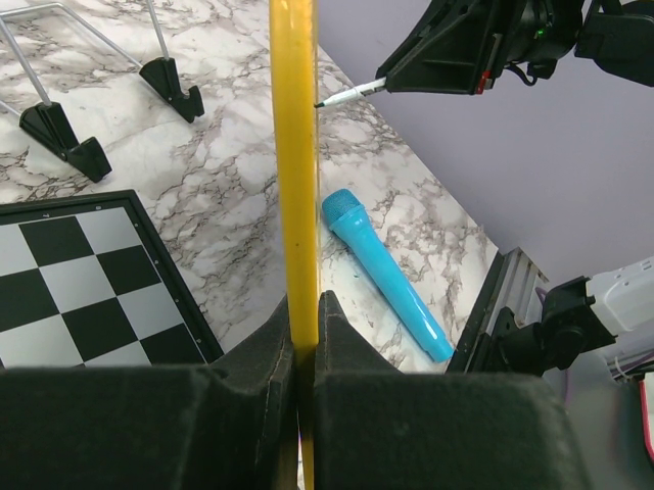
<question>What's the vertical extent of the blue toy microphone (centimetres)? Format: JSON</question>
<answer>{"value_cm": 4.5}</answer>
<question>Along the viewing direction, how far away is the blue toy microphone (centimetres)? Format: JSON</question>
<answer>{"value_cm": 46.2}</answer>
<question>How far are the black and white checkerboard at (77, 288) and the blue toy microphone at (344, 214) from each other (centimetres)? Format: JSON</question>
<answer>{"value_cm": 27.8}</answer>
